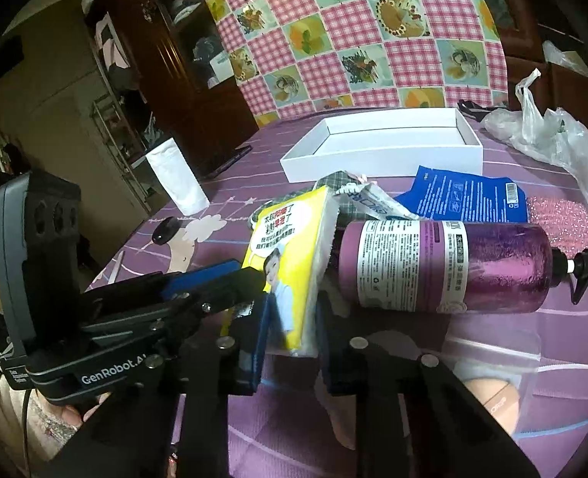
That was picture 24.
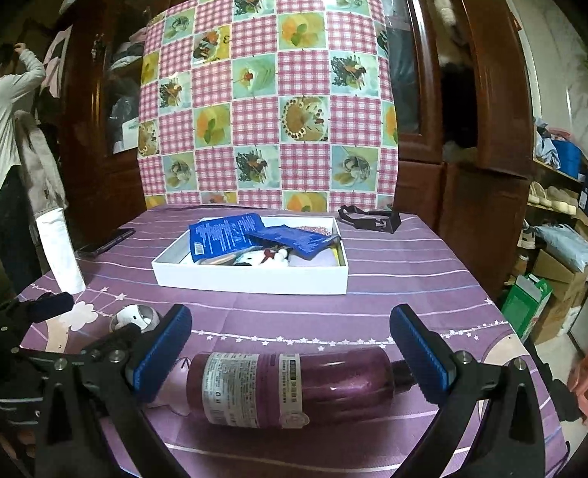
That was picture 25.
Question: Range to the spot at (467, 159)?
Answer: Approx. 20.0 inches.

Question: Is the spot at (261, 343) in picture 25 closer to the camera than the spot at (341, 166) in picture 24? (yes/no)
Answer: Yes.

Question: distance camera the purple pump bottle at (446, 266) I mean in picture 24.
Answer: Approx. 4.0 inches.

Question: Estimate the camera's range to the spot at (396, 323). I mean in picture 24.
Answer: Approx. 5.4 inches.

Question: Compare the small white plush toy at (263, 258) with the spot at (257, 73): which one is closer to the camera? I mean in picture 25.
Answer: The small white plush toy at (263, 258).

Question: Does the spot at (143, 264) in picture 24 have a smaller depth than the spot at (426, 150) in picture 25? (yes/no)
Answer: Yes.

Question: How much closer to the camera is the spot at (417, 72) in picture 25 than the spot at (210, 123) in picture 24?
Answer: 17.0 inches.

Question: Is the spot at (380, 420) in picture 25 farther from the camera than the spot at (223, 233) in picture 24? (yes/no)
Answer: No.

